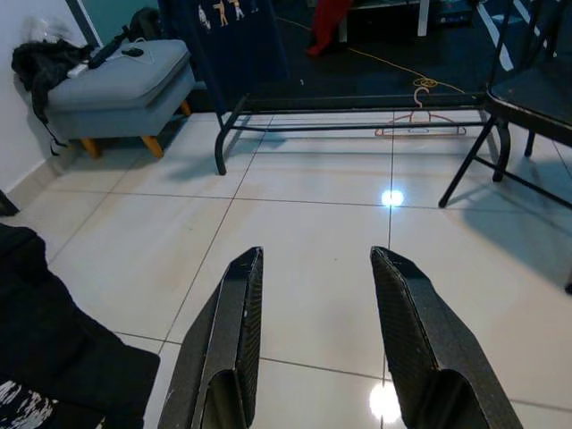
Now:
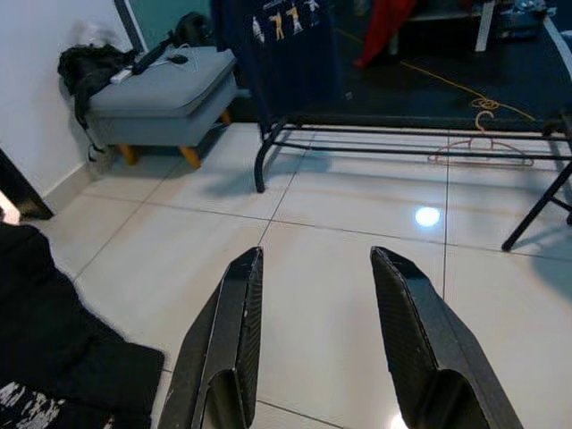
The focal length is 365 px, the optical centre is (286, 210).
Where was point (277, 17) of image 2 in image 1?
[220, 5]
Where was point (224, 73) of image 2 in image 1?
[180, 65]
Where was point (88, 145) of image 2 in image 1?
[49, 140]
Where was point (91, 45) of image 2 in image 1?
[44, 40]
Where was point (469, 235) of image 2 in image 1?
[411, 197]
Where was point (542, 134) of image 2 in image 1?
[473, 105]
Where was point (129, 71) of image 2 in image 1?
[85, 66]
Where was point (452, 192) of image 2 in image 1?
[396, 161]
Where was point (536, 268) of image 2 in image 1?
[468, 220]
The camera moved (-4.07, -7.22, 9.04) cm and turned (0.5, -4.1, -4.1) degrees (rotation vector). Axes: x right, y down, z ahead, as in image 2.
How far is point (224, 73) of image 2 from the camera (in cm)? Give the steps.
In image 1: (180, 65)
Lens distortion: small
Corrected for the turn = (180, 65) rotated by (-0.5, 4.1, 4.1) degrees = (218, 65)
Parallax in y = 65 - 73 = -8 px, too small to triangulate
Estimated depth: about 143.2 cm
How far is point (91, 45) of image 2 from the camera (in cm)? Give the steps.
In image 1: (44, 40)
Lens distortion: small
Corrected for the turn = (44, 40) rotated by (-0.5, 4.1, 4.1) degrees = (93, 36)
Parallax in y = 36 - 45 = -9 px, too small to triangulate
Estimated depth: about 134.6 cm
